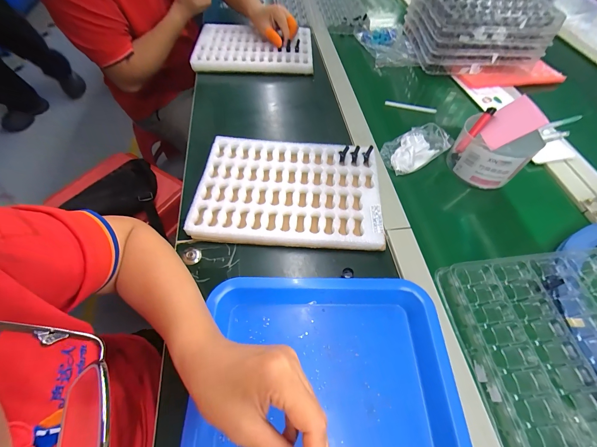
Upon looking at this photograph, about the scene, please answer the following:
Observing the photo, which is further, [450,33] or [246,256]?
[450,33]

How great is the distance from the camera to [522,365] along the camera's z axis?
0.299 m

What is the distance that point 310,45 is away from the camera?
0.649m

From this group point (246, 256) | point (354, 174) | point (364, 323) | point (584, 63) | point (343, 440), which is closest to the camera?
point (343, 440)

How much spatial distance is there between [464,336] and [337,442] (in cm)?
18.8

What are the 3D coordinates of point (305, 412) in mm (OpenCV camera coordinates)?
(4, 124, 182)

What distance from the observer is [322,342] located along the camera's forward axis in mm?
322

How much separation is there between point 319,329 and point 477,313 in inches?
7.73

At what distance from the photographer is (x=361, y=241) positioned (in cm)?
37.2

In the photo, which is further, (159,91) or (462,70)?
(159,91)

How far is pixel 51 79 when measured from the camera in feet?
5.508

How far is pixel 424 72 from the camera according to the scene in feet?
2.118

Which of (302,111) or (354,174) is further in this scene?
(302,111)

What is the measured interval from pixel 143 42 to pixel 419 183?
0.769m

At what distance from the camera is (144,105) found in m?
0.790

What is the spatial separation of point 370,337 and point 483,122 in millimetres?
385

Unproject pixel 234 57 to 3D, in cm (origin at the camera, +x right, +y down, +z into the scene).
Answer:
(-14.4, -37.2, 61.9)

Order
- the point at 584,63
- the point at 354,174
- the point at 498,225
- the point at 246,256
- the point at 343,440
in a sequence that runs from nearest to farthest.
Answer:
the point at 343,440
the point at 246,256
the point at 354,174
the point at 498,225
the point at 584,63

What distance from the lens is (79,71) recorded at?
1.647m

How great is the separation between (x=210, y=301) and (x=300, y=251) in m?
0.141

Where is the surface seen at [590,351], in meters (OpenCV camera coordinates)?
(0.323, 0.142, 0.306)

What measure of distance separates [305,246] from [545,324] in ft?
0.974

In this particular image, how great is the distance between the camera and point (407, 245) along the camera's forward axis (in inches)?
17.41
